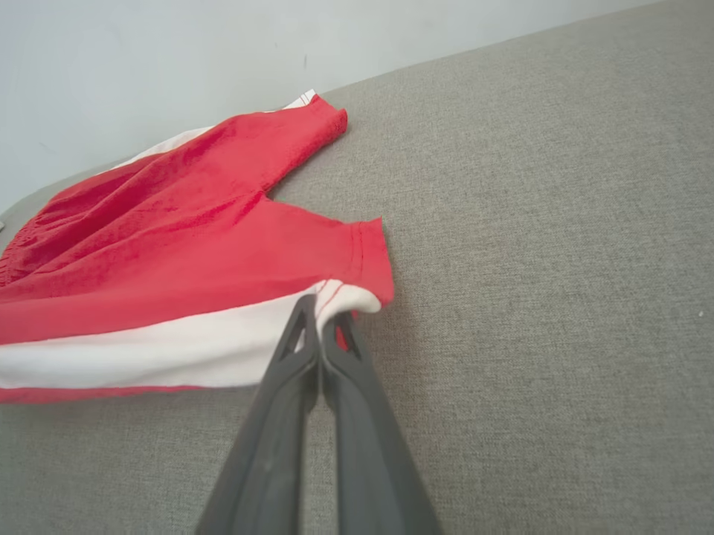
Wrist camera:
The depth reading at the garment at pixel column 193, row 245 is 248 millimeters.
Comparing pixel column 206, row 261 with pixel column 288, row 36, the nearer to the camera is pixel column 206, row 261.
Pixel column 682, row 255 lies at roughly 165 millimeters from the camera.
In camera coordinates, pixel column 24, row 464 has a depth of 195 millimeters.
